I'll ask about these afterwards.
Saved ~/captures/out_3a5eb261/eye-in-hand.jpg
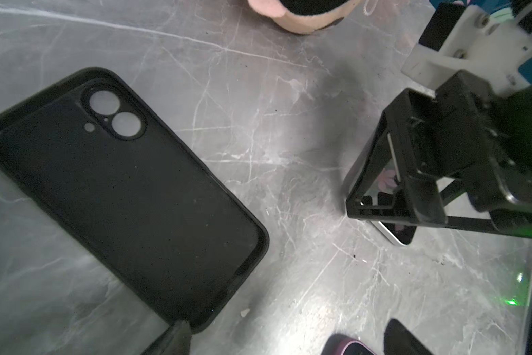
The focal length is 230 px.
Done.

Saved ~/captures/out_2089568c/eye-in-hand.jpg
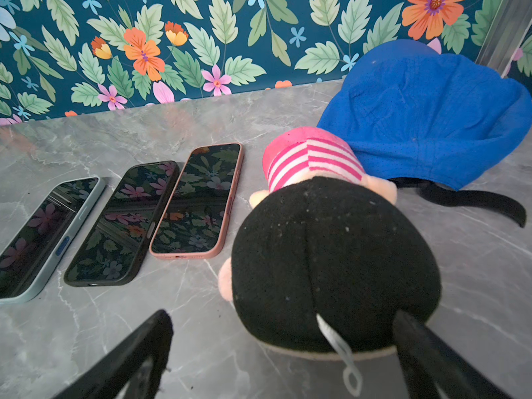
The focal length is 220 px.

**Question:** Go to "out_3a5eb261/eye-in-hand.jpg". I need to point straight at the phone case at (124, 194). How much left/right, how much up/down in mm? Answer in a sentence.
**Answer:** Go 98 mm to the left and 31 mm up.

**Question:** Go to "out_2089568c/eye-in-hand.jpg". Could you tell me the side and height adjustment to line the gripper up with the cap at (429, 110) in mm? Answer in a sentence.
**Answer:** That's 168 mm to the right and 54 mm up.

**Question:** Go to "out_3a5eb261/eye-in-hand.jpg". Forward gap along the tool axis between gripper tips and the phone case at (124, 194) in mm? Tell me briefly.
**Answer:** 64 mm more.

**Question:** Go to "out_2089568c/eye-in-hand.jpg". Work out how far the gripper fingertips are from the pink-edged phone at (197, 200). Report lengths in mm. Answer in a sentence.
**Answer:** The gap is 183 mm.

